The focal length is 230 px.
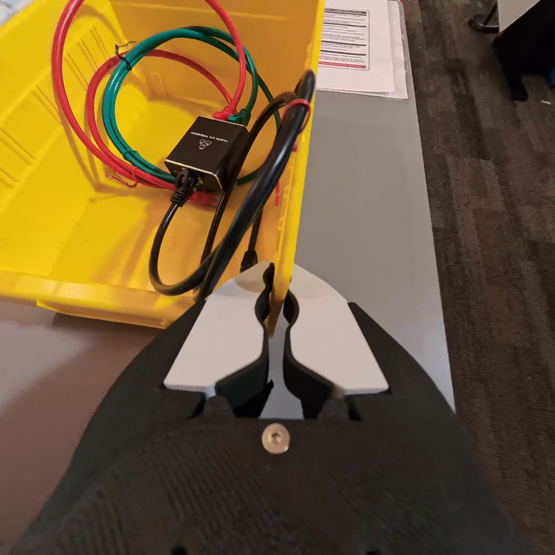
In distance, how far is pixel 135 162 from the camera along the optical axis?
0.619 ft

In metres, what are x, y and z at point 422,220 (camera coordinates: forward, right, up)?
(0.227, 0.141, 0.056)

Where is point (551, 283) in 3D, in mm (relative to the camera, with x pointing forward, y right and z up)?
(1003, 1178, -26)

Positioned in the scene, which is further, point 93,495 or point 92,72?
point 92,72

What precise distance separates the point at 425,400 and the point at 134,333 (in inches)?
7.49

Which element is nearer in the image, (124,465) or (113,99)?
(124,465)

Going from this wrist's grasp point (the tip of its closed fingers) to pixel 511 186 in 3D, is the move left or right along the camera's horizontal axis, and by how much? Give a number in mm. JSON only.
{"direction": "right", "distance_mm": 1216}

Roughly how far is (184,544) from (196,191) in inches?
8.40

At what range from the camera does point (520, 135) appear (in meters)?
1.361

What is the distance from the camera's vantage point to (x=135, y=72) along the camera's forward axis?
0.794 feet

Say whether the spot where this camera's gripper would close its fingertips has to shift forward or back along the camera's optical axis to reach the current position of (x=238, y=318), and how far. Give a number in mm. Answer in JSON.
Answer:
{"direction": "back", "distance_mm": 58}

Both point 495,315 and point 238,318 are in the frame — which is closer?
point 238,318

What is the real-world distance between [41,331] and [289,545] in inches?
9.11

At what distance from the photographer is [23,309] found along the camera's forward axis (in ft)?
0.607

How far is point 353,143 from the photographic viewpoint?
0.877 feet

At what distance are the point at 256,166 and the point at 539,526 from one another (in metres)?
1.266

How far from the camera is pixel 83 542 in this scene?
37 millimetres

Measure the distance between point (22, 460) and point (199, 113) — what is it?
1.095 feet

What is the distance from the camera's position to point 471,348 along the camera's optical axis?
35.13 inches

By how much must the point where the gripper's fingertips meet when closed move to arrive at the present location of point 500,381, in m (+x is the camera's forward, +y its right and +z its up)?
(0.704, 0.814, -0.386)

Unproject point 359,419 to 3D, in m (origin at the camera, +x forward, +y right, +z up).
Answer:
(0.059, 0.021, -0.036)

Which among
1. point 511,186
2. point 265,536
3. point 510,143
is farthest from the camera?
point 510,143

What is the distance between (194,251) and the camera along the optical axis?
203 millimetres

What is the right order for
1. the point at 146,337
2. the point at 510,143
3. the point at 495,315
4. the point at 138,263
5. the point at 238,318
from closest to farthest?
the point at 238,318 → the point at 146,337 → the point at 138,263 → the point at 495,315 → the point at 510,143

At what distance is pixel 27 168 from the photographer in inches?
6.58

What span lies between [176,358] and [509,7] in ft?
8.903

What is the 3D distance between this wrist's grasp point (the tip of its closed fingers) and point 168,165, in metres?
0.120
